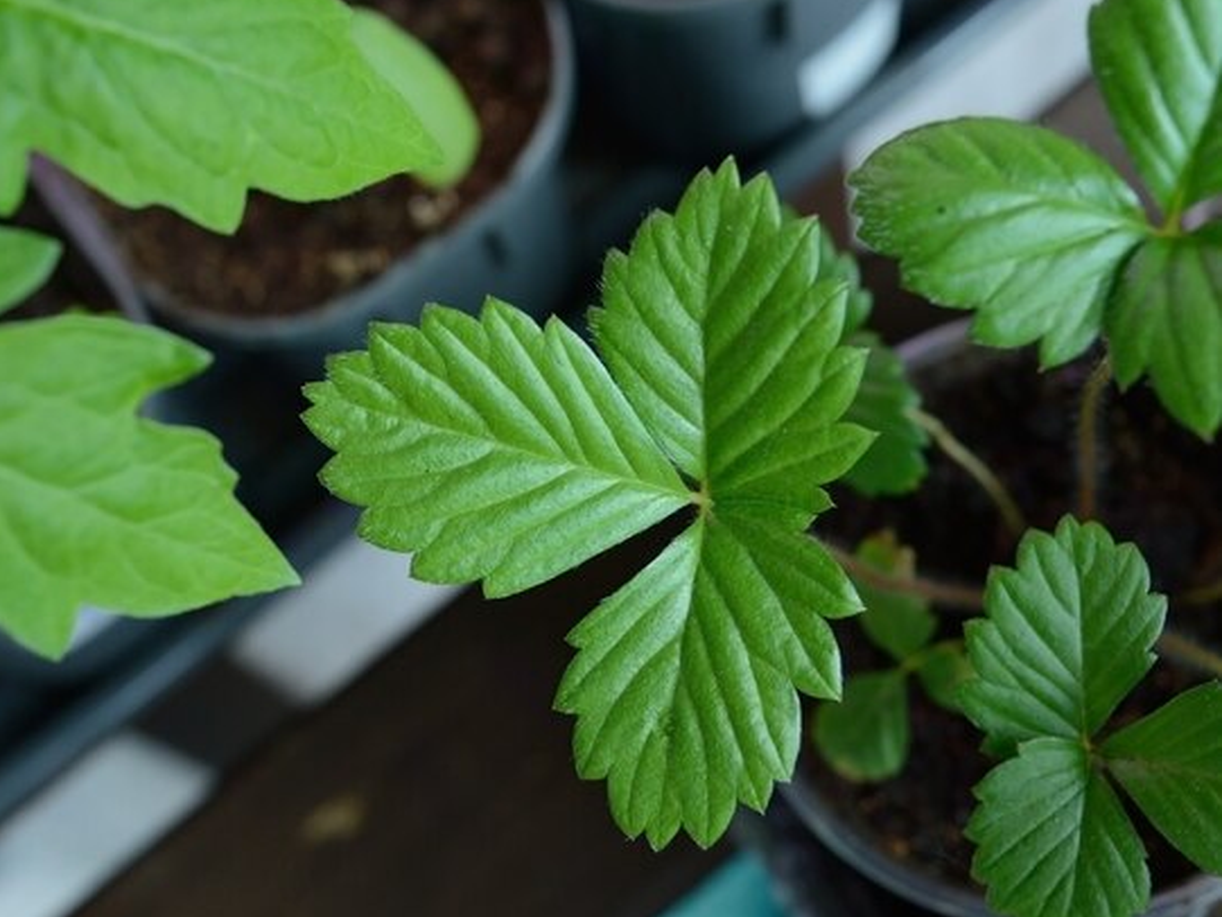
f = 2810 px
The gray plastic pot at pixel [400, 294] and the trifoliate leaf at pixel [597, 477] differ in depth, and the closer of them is the trifoliate leaf.
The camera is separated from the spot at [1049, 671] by 12.9 inches.
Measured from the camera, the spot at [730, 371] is 12.4 inches away.
